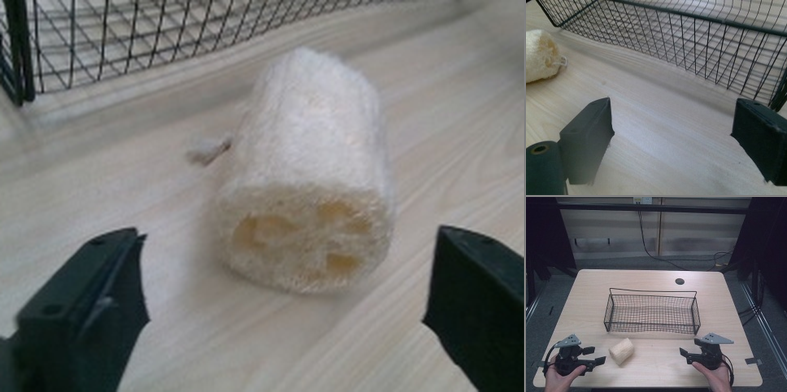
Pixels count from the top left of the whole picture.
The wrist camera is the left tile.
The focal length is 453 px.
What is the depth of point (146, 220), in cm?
18.4
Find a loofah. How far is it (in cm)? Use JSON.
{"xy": [310, 189], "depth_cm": 13.6}
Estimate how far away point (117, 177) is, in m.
0.190
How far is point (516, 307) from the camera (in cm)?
7.2
